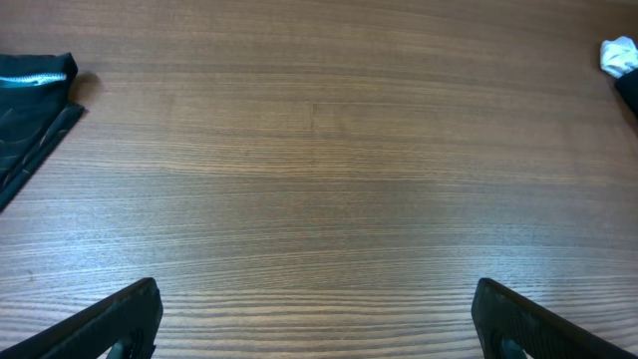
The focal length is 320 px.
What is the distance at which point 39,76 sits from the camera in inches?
12.37

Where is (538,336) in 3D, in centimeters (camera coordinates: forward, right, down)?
(6.8, 4.7, 3.3)

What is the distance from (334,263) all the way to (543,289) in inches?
9.55

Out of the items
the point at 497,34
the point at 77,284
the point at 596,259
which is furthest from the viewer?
the point at 497,34

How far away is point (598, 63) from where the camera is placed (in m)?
0.540

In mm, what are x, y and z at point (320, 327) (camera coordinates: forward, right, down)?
(304, 0, 139)

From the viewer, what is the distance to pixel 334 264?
1.081 feet

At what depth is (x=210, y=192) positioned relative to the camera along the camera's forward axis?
13.23 inches

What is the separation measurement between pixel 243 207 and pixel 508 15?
550 mm

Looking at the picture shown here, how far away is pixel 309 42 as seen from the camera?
1.450ft

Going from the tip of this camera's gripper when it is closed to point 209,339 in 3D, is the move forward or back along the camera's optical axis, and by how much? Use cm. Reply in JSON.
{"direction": "forward", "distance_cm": 18.9}

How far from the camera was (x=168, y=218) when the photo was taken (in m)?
0.318

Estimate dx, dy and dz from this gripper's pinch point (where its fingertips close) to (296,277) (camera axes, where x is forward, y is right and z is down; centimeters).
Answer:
(22.2, -2.2, 6.2)

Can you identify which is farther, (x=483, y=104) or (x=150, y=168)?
(x=483, y=104)

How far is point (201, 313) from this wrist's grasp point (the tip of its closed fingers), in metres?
0.239

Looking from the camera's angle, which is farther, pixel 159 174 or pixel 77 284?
pixel 159 174

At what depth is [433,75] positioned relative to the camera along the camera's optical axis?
0.460 m

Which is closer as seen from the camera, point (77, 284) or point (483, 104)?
point (77, 284)

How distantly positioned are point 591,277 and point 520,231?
0.096 m

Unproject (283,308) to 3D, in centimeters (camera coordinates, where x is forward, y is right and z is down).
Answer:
(30.5, -3.4, 12.1)

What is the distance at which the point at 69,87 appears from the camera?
0.342m

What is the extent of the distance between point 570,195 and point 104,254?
54.4cm

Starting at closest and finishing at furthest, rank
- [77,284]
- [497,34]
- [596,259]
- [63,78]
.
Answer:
[77,284] < [63,78] < [596,259] < [497,34]

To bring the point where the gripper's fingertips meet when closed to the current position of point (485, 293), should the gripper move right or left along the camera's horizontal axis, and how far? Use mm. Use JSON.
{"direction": "right", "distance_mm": 47}

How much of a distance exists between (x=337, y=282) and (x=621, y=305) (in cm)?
33.7

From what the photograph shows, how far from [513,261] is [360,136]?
9.01 inches

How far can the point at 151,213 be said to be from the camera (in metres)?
0.317
